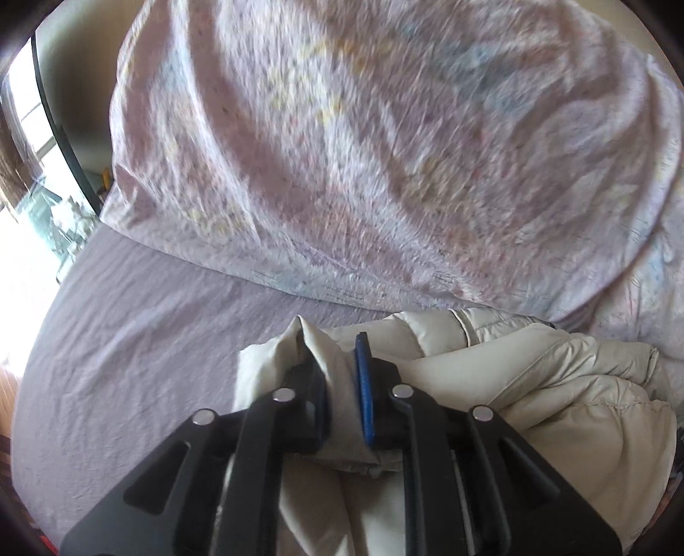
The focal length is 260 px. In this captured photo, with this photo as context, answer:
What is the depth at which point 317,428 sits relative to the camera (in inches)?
2.76

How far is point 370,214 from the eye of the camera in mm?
163

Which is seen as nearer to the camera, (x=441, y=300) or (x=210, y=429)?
(x=210, y=429)

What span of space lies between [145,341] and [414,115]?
0.254 meters

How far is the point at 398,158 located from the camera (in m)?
0.132

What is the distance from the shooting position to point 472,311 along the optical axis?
188mm

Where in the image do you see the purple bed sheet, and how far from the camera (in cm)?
[141, 342], 17.3 cm

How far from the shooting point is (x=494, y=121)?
108 mm

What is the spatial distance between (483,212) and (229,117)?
0.176 metres

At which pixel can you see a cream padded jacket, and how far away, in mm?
(534, 385), 104 mm

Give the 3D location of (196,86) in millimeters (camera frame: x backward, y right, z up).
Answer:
(-129, -102, 136)

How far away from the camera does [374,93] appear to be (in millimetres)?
110

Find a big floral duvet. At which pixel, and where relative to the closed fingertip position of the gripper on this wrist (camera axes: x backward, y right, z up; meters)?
(384, 149), offset (0.000, 0.024, 0.105)

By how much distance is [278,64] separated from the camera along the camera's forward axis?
0.371 ft

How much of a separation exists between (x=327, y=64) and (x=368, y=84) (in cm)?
2.5

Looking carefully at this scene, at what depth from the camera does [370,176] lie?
143mm

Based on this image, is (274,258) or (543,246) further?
(274,258)

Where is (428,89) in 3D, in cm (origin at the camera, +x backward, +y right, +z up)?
(-10.5, 4.6, 9.8)

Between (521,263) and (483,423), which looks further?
(521,263)

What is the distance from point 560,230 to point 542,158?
0.056 m
